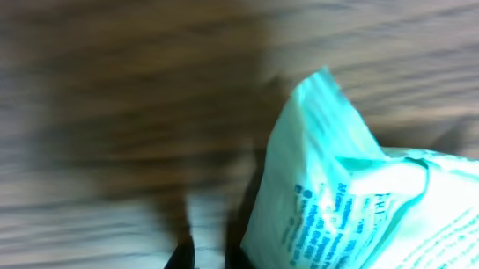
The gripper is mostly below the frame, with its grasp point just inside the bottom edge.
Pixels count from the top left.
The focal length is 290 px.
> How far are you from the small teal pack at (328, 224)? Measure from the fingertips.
The small teal pack at (328, 224) is 42mm away.
